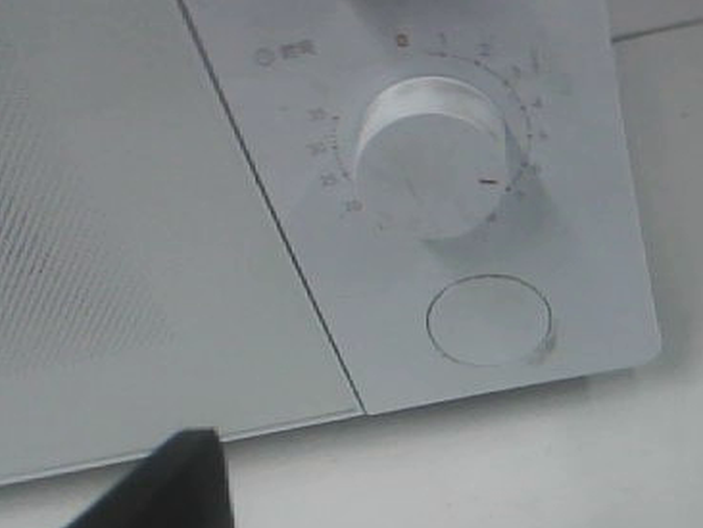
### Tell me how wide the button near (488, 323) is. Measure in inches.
around 1.4 in

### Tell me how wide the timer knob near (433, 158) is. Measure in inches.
around 1.5 in

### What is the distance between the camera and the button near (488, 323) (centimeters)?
around 27.4 cm

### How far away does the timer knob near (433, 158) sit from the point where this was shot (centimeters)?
around 22.3 cm

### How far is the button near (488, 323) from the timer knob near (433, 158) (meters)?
around 0.068 m

